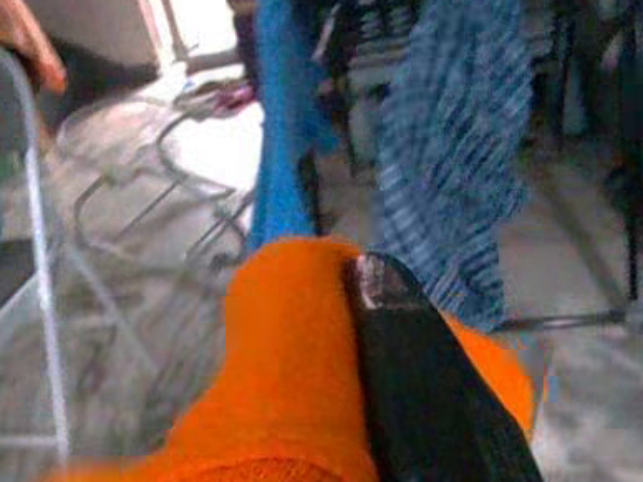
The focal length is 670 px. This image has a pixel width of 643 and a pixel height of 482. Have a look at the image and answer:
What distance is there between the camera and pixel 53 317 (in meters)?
0.993

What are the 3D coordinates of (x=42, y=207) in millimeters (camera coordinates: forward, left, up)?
(988, 422, 49)

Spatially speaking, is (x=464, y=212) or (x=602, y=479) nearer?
(x=464, y=212)

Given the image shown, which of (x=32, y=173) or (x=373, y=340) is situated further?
(x=32, y=173)

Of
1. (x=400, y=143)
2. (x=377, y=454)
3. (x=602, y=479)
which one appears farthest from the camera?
(x=602, y=479)

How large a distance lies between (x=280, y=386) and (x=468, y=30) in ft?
2.028

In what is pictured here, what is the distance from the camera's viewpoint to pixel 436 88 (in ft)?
2.078

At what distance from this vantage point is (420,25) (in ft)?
2.044

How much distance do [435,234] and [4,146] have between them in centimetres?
69.1

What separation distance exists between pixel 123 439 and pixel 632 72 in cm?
106.2

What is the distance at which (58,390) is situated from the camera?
3.258 ft

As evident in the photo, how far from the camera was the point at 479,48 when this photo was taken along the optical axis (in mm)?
636

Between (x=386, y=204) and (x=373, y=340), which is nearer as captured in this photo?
(x=373, y=340)

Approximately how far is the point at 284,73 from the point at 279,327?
0.630 metres

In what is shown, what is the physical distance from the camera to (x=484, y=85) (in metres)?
0.645

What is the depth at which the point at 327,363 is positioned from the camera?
0.227 ft

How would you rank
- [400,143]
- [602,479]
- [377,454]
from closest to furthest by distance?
[377,454] < [400,143] < [602,479]

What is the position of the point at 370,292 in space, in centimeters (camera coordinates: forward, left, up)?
(8.1, -0.6, -0.6)

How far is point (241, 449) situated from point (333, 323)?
20mm

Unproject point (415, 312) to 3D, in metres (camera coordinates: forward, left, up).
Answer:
(0.076, -0.010, -0.008)

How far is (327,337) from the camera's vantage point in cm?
7.4

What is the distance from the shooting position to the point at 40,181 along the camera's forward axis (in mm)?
992

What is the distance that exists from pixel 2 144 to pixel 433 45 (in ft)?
2.287
